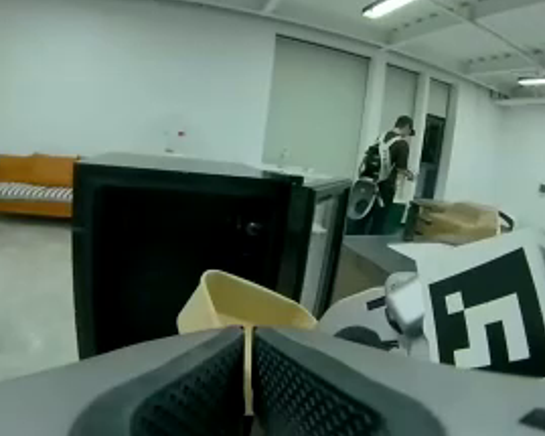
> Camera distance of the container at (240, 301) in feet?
~0.9 ft.
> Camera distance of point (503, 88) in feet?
~15.3 ft.
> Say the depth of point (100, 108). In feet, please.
~10.3 ft.
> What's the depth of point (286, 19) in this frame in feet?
~11.0 ft.
